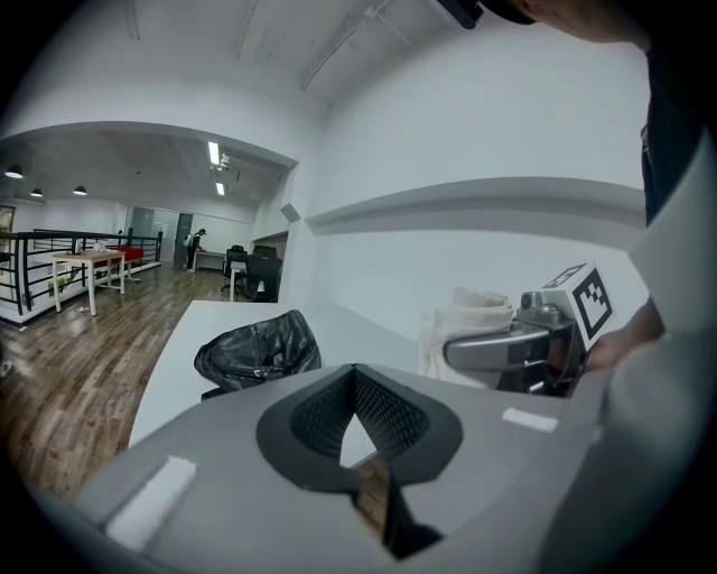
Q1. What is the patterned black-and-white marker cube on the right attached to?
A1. A grey handheld gripper

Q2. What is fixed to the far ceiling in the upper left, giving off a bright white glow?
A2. Strip lights

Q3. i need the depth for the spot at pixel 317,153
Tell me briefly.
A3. That's 1.66 m.

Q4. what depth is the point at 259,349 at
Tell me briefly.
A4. Estimated at 0.43 m.

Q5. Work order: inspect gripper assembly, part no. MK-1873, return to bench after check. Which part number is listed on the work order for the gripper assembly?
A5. The part number listed is MK-1873.

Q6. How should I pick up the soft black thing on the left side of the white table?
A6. Pinch a raised fold and lift

